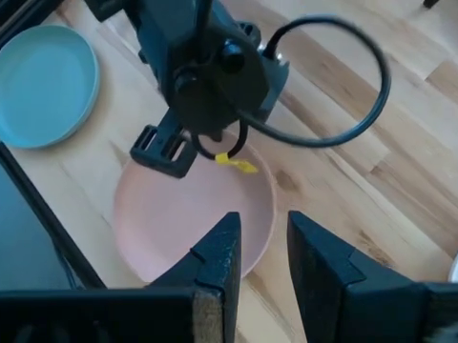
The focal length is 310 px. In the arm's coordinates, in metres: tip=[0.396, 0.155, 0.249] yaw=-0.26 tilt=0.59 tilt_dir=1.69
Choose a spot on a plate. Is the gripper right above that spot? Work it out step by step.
Plate: at (182, 224)
Where the gripper would land: (300, 228)
Gap right in the image ≈ -0.141 m
Gap up in the image ≈ 0.005 m
Image right, in the arm's axes = (cos(yaw), sin(yaw)) = (cos(-0.26), sin(-0.26)) = (0.966, -0.257)
Image up, in the arm's axes = (-sin(yaw), cos(yaw)) = (0.257, 0.966)
Move = gap right · image right + gap up · image up = -0.141 · (0.966, -0.257) + 0.005 · (0.257, 0.966) = (-0.135, 0.041) m
Goal = tip + move = (0.396, 0.155) + (-0.135, 0.041) = (0.261, 0.196) m
Length of the move = √((-0.135)² + 0.041²) = 0.141 m
Lined up (within 0.02 m)? 0.141 ≥ 0.02, so no
